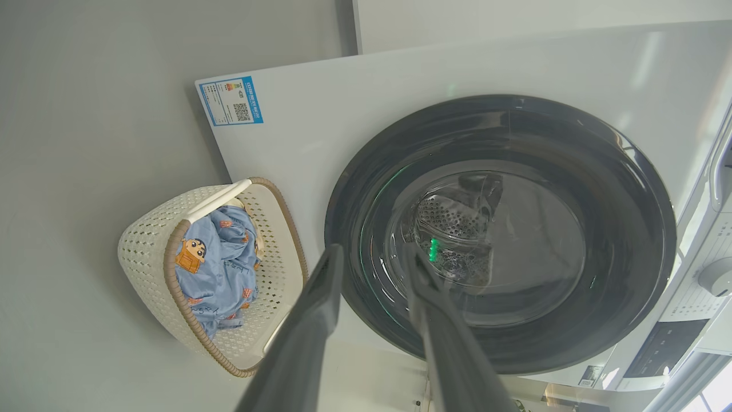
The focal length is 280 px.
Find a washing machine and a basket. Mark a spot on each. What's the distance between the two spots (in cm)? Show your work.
Washing machine: at (519, 153), depth ≈ 36.4 cm
Basket: at (151, 239), depth ≈ 32.6 cm
Difference across the image ≈ 46.8 cm
Depth difference = 36.4 - 32.6 = 3.8 cm
Straight-line distance = sqrt(difference across the image^2 + depth difference^2) = sqrt(46.8^2 + 3.8^2) = 47.0 cm
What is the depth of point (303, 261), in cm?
56.1
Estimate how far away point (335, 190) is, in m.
0.427
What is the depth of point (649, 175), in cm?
31.1
